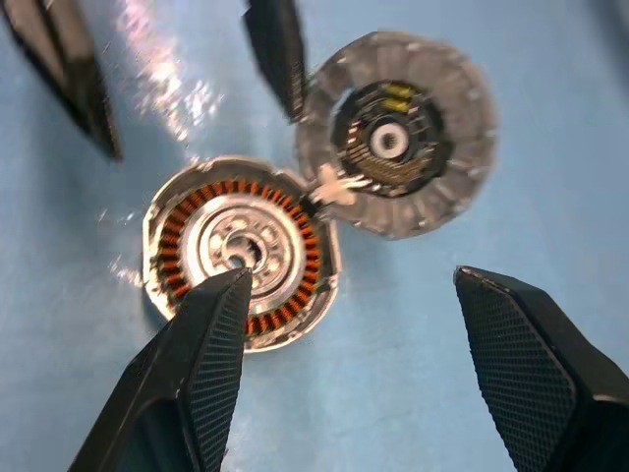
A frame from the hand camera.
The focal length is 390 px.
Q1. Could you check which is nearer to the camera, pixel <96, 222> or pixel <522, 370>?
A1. pixel <522, 370>

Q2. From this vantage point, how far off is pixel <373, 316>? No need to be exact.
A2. 23 cm

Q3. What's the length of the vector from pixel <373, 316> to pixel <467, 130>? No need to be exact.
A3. 12 cm

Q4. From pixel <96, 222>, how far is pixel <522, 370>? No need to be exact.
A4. 18 cm

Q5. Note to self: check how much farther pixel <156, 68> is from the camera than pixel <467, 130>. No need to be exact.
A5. 6 cm

